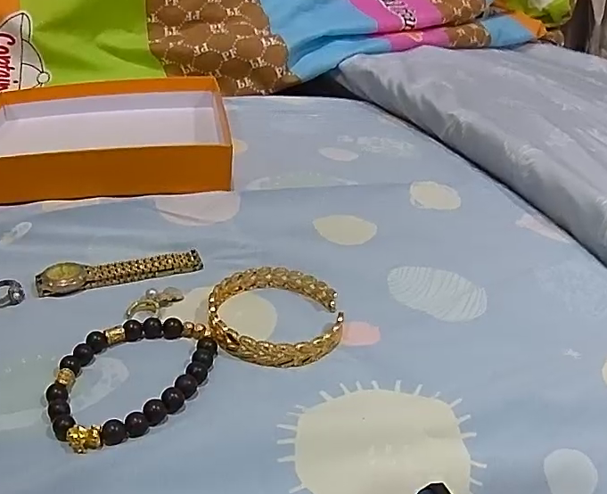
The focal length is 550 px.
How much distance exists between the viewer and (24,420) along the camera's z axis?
0.17 metres

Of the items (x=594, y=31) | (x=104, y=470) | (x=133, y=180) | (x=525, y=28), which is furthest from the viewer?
(x=594, y=31)

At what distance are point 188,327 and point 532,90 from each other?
53.1 centimetres

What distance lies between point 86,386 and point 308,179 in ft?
0.73

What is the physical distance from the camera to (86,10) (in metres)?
0.57

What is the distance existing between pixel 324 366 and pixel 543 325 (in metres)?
0.12

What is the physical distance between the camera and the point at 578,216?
0.33m

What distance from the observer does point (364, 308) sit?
24.4 cm

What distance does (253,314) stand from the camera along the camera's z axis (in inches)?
9.15

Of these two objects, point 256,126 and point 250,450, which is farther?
point 256,126

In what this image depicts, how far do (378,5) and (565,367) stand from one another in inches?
24.31

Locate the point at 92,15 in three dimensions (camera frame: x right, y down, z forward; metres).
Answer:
(-0.232, -0.283, 0.580)

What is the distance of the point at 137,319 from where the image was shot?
8.85 inches

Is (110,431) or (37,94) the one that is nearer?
(110,431)

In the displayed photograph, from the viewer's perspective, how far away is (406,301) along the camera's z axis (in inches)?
9.90

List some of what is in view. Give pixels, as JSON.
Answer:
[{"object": "gold bangle", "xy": [273, 319]}, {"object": "dark bead bracelet", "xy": [130, 386]}, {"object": "orange box", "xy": [72, 150]}]

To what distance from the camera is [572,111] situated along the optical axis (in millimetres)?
531

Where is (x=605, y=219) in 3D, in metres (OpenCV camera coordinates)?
(0.190, -0.025, 0.310)
